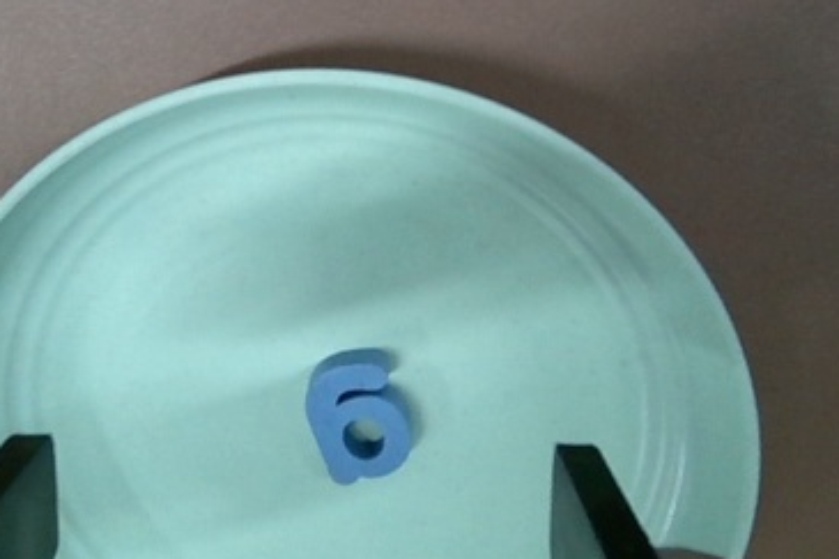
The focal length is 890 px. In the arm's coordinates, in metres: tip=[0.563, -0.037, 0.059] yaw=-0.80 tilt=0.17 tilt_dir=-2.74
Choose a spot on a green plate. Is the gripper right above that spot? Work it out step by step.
Green plate: at (141, 307)
Where the gripper would land: (334, 344)
Gap right in the image ~ -0.048 m
Gap up in the image ~ 0.009 m
Image right, in the arm's axes = (cos(yaw), sin(yaw)) = (cos(-0.80), sin(-0.80)) = (0.697, -0.717)
Image up, in the arm's axes = (-sin(yaw), cos(yaw)) = (0.717, 0.697)
Move = gap right * image right + gap up * image up = -0.048 * (0.697, -0.717) + 0.009 * (0.717, 0.697) = (-0.027, 0.041) m
Goal = tip + move = (0.563, -0.037) + (-0.027, 0.041) = (0.536, 0.004) m
Distance to move = sqrt((-0.027)**2 + 0.041**2) = 0.049 m
Lined up (within 0.02 m)? 0.049 >= 0.02, so no
